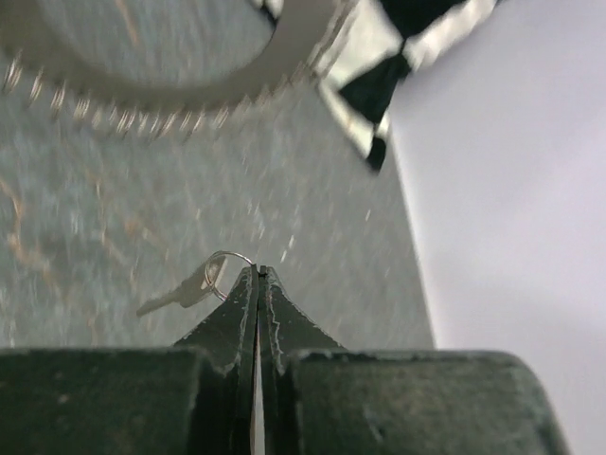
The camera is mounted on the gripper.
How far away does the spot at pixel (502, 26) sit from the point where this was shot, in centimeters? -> About 71.8 cm.
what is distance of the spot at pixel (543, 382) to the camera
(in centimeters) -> 69.1 cm or so.
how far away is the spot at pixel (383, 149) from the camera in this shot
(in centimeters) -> It's roughly 73.5 cm from the lens.
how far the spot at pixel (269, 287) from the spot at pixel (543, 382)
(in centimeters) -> Roughly 73.2 cm in a straight line.
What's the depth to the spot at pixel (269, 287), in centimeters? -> Approximately 11.9 cm.
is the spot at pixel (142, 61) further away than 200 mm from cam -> Yes
